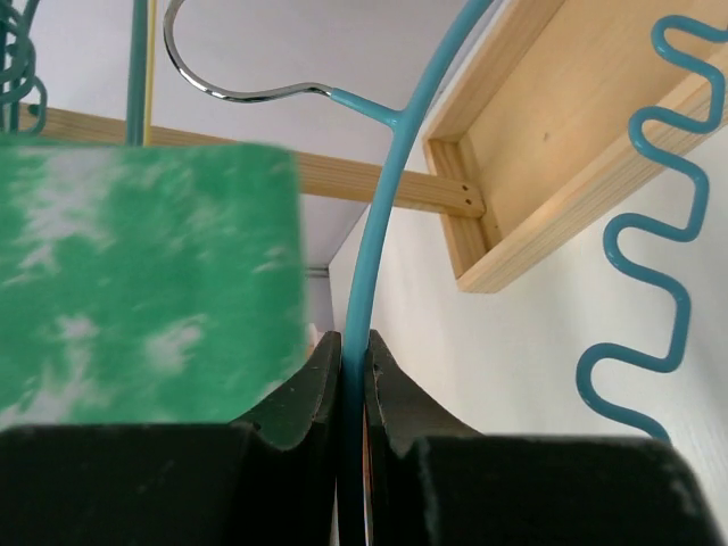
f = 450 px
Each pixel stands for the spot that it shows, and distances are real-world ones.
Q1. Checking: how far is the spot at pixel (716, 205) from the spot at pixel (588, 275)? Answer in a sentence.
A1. The vector from the spot at pixel (716, 205) to the spot at pixel (588, 275) has a length of 4.5 inches.

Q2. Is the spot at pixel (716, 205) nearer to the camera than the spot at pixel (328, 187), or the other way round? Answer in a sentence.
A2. Comparing the spot at pixel (328, 187) with the spot at pixel (716, 205), the nearer to the camera is the spot at pixel (716, 205).

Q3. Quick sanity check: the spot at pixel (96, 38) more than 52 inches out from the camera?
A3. no

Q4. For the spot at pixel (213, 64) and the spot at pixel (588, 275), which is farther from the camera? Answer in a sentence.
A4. Out of the spot at pixel (213, 64) and the spot at pixel (588, 275), the one further from the camera is the spot at pixel (213, 64).

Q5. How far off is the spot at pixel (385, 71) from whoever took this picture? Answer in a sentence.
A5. From the lens, the spot at pixel (385, 71) is about 25.8 inches away.

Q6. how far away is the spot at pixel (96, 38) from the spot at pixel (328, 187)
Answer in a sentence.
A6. The distance separating the spot at pixel (328, 187) and the spot at pixel (96, 38) is roughly 14.6 inches.

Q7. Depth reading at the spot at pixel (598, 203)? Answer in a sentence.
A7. In this image, the depth of the spot at pixel (598, 203) is roughly 14.7 inches.

